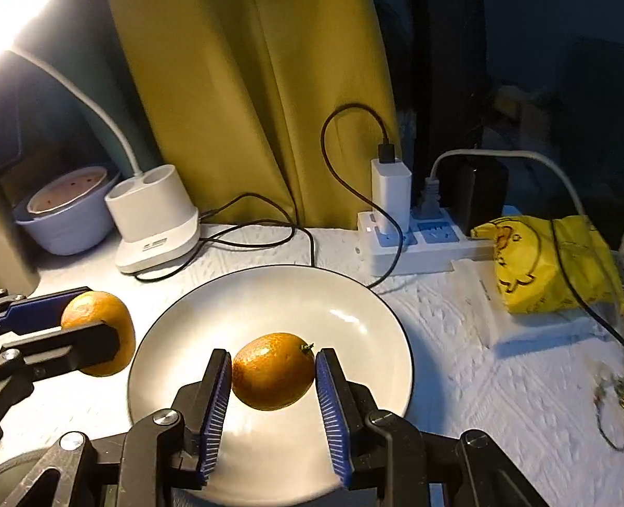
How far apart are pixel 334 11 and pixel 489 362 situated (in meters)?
0.276

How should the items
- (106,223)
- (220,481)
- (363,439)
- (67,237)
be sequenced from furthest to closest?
(106,223)
(67,237)
(220,481)
(363,439)

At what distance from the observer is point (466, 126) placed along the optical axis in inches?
11.42

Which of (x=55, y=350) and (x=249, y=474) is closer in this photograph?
(x=55, y=350)

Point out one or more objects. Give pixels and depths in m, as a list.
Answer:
- smaller orange (272, 371): 0.113 m
- white plate (359, 297): 0.222 m

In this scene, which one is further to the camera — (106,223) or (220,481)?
(106,223)

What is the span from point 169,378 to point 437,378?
0.181 meters

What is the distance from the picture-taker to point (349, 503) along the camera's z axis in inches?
5.15

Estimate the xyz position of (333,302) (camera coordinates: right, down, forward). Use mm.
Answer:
(16, 35, 231)

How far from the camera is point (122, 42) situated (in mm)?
233

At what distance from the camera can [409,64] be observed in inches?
10.84

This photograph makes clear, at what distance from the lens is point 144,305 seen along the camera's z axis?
0.862 feet

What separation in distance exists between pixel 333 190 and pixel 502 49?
25.8 centimetres

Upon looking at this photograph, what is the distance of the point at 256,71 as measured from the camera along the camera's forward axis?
0.822 feet

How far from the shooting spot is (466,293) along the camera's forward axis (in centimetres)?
23.2

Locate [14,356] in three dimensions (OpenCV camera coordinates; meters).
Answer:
(-0.102, 0.035, 0.070)

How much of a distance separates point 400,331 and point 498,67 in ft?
1.010

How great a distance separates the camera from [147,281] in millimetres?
289
